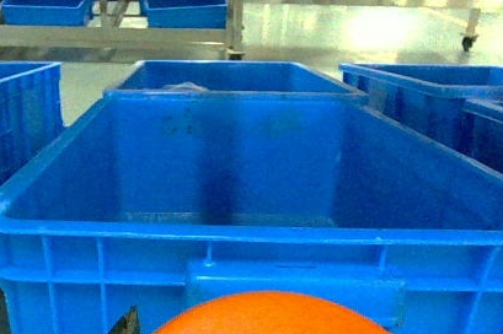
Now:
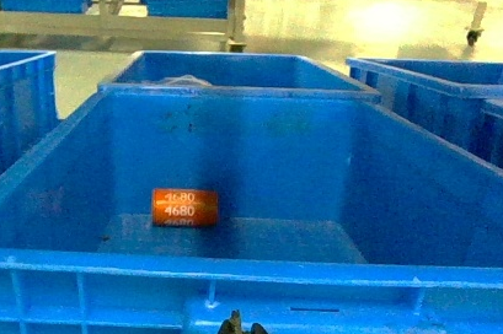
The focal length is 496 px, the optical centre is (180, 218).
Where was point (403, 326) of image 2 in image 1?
[370, 278]
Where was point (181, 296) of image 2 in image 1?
[184, 258]
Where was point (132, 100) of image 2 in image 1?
[135, 104]
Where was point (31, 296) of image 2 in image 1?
[57, 260]
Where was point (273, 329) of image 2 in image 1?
[260, 281]
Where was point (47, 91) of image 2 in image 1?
[53, 100]
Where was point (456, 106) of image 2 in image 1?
[439, 106]
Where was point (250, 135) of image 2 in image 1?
[246, 136]
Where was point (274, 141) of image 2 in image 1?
[269, 141]
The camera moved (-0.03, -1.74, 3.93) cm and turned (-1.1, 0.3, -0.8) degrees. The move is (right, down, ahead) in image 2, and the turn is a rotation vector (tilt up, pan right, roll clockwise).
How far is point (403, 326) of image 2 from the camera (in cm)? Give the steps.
Same point in image 1: (370, 278)
Lens distortion: small
Without the rotation = (370, 278) rotated by (1.1, -0.3, 0.8) degrees = (366, 271)
Disparity in y = 271 - 326 = -55 px
Pixels from centre = 271 - 218 = 53 px
Depth = (focal length * move down - pixels from centre * move ahead) / disparity = (496 * (-1.74) - 53 * 3.93) / (-55) = (-863.04 - 208.29) / (-55) = -1071.33 / (-55) = 19.5 cm
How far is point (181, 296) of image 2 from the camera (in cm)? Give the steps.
Same point in image 1: (184, 258)
Lens distortion: small
Without the rotation = (184, 258) rotated by (1.1, -0.3, 0.8) degrees = (181, 248)
Disparity in y = 248 - 296 = -48 px
Pixels from centre = 248 - 218 = 30 px
Depth = (focal length * move down - pixels from centre * move ahead) / disparity = (496 * (-1.74) - 30 * 3.93) / (-48) = (-863.04 - 117.9) / (-48) = -980.94 / (-48) = 20.4 cm
